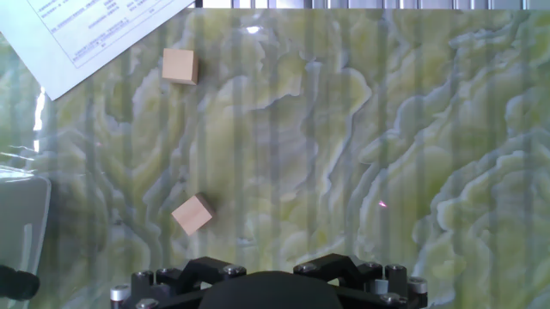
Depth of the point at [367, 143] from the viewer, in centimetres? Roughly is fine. It's 43 cm away.
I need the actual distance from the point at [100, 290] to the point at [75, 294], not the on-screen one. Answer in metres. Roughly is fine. Looks like 0.03 m.
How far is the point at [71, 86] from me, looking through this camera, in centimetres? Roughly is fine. I'd estimate 42 cm.
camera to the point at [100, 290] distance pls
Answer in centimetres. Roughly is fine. About 42 cm from the camera.
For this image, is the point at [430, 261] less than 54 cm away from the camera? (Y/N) Y
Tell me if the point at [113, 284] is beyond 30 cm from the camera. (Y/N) Y
